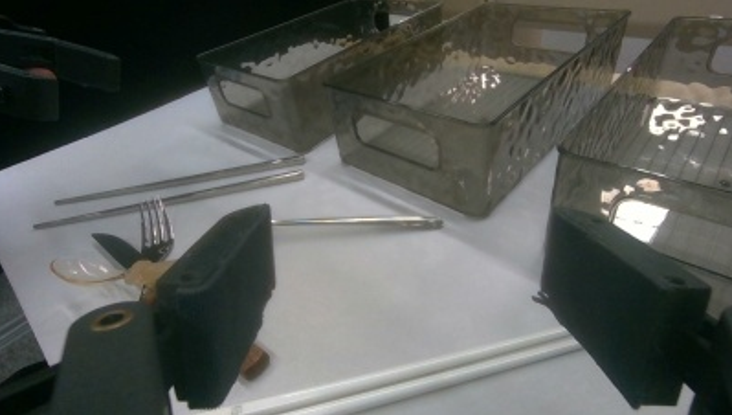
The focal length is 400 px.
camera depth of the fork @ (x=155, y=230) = 32.2 cm
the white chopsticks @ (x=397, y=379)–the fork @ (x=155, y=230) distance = 23.0 cm
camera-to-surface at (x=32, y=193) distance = 39.8 cm
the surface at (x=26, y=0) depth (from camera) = 61.2 cm
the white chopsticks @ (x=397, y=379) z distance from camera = 20.4 cm
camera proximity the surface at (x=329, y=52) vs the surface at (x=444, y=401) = the surface at (x=444, y=401)
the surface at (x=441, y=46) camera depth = 41.9 cm
